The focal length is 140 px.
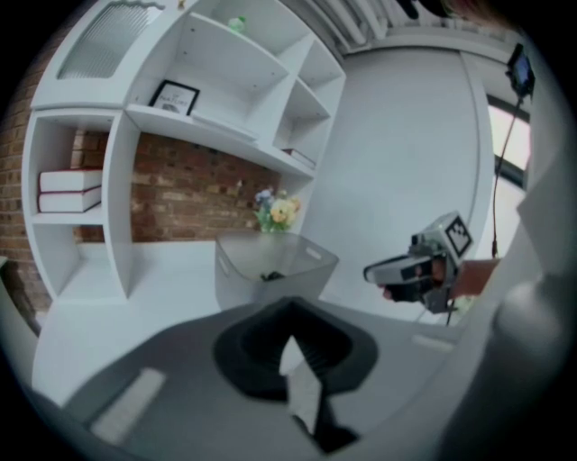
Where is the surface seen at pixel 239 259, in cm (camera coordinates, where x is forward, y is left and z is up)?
(47.1, 18.3, -10.4)

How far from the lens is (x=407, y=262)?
0.164 m

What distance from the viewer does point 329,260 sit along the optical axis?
487mm

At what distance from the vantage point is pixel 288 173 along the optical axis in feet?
2.298

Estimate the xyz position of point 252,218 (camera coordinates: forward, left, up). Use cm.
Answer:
(82.3, 22.9, 8.0)

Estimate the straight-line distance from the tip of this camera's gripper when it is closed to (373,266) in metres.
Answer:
0.151

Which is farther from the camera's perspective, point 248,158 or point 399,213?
point 399,213

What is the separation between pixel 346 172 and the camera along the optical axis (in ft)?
2.737

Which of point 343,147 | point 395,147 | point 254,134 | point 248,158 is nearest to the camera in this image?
point 254,134

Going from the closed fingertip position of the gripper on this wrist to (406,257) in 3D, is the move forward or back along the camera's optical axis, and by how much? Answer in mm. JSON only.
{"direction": "forward", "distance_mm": 83}

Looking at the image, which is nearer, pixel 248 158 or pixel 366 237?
pixel 248 158

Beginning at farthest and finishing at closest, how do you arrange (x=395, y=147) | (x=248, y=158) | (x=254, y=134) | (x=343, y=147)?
(x=343, y=147) → (x=395, y=147) → (x=248, y=158) → (x=254, y=134)

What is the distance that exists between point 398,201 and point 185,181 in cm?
107.3

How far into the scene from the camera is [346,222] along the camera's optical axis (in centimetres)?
84.1

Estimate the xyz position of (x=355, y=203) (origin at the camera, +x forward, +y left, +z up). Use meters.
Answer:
(0.797, -0.414, 0.172)

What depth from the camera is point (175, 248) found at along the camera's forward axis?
0.496 m

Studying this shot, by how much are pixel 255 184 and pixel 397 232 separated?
0.842 m

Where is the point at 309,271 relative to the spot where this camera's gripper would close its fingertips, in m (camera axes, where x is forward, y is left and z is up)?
(0.204, -0.039, -0.043)

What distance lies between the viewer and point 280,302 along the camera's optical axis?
0.099 meters

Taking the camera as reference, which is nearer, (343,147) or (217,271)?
(217,271)

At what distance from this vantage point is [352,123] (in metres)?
0.781

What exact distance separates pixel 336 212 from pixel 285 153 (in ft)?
1.874

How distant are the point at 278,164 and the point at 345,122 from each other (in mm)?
754

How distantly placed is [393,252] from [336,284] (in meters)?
0.428

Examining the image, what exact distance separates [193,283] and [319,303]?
524 millimetres

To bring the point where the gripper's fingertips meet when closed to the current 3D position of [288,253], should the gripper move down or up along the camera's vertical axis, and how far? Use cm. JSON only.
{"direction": "down", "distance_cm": 5.0}

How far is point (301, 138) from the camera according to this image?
2.100ft
